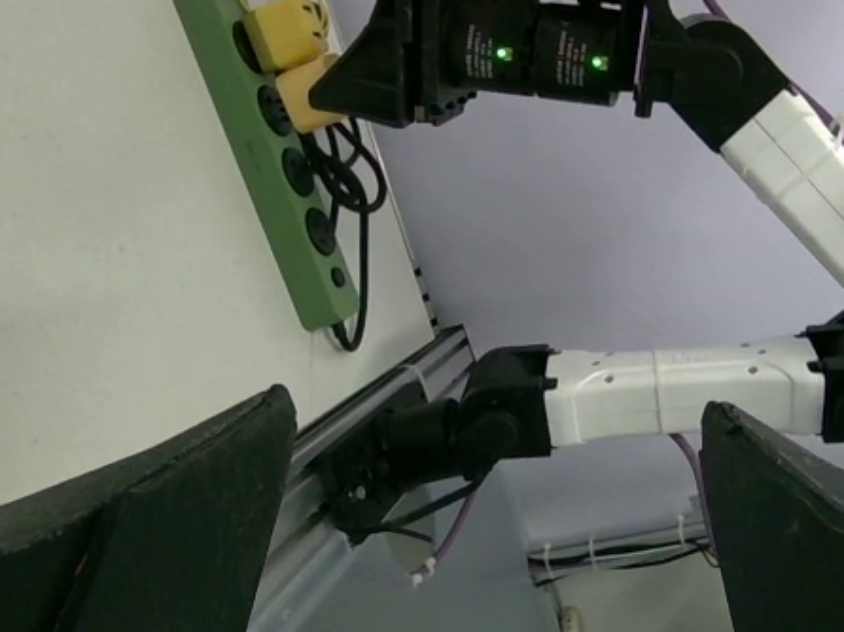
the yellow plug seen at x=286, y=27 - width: 0.05 m
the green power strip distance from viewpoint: 0.51 m
